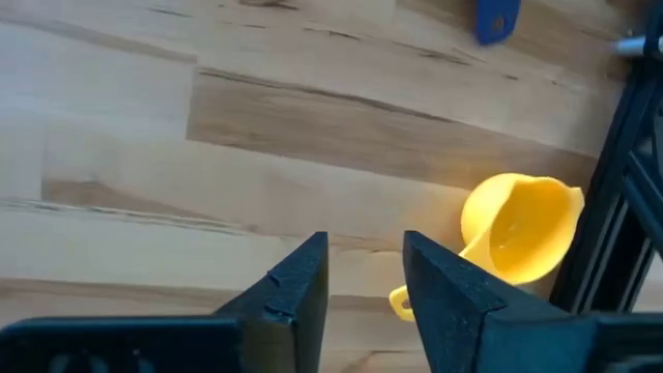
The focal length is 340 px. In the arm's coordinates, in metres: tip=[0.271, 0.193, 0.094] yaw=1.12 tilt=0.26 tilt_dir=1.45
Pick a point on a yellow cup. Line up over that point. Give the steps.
Yellow cup: pixel (521, 208)
Spot straight below the gripper: (313, 171)
Error right in the image ~ 0.143 m
Error up in the image ~ -0.029 m
Image right, in the arm's axes = (cos(yaw), sin(yaw)) = (cos(1.12), sin(1.12)) = (0.436, 0.900)
Image up, in the arm's axes = (-sin(yaw), cos(yaw)) = (-0.900, 0.436)
Move = error right * image right + error up * image up = 0.143 * (0.436, 0.900) + (-0.029) * (-0.900, 0.436) = (0.088, 0.116) m
New position = tip + move = (0.271, 0.193) + (0.088, 0.116) = (0.359, 0.309) m
Length of the move = sqrt(0.088**2 + 0.116**2) = 0.146 m
Lined up already (within 0.02 m)? 0.146 >= 0.02, so no
